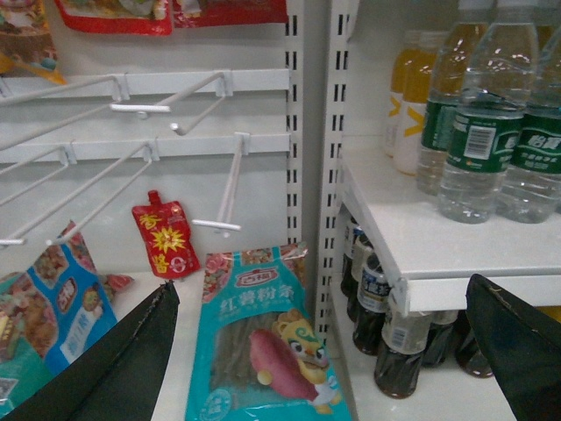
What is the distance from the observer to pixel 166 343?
3.56 inches

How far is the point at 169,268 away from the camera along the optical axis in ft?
2.200

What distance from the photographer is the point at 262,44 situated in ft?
1.708

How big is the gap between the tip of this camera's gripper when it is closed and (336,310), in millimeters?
606

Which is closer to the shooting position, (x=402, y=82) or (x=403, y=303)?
(x=403, y=303)

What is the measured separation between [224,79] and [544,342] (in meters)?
0.517

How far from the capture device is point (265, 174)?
0.631 metres

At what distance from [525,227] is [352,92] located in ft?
1.067

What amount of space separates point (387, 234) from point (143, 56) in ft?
1.389

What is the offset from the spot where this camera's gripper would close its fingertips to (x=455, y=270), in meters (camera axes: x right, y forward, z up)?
(0.142, 0.217, -0.023)

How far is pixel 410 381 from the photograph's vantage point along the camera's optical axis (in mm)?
500

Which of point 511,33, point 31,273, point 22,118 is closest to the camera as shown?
point 511,33

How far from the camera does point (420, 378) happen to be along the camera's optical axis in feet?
1.786

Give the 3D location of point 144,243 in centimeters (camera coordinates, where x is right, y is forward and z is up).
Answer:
(-27.7, 67.5, -4.4)

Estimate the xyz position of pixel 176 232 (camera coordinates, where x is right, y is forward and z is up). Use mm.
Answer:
(-208, 654, -23)

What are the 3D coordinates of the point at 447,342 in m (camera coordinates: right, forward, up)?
(0.245, 0.540, -0.189)

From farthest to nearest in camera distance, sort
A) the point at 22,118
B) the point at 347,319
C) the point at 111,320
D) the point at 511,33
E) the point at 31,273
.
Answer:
the point at 347,319
the point at 22,118
the point at 111,320
the point at 31,273
the point at 511,33

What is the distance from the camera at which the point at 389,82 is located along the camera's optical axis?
1.843 ft

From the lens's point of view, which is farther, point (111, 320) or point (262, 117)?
point (262, 117)

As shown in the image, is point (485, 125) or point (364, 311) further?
point (364, 311)

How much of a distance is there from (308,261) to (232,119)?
355mm

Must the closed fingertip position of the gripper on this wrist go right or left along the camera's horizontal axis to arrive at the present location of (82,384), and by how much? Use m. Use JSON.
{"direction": "left", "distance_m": 0.046}

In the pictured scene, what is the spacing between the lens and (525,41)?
313mm

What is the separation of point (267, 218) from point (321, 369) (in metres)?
0.306

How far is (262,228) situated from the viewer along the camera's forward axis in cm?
68.9

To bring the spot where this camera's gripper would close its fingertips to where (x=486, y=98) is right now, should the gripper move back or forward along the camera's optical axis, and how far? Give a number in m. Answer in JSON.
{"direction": "forward", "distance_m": 0.225}

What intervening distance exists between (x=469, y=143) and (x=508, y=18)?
0.111m
